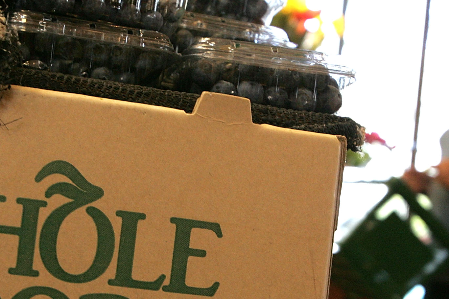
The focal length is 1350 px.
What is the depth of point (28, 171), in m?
0.880
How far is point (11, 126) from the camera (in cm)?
87.8
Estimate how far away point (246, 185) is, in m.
0.906
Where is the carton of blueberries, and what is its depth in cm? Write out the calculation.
Position in the image: (261, 75)
Endpoints: (166, 69), (348, 84)
Size in the image = √((348 − 166)² + (84 − 69)²) = 183 px
Real size ≈ 13.1 cm
Depth = focal length × real size ÷ size in the image = 1350 × 13.1 ÷ 183 = 96.6 cm
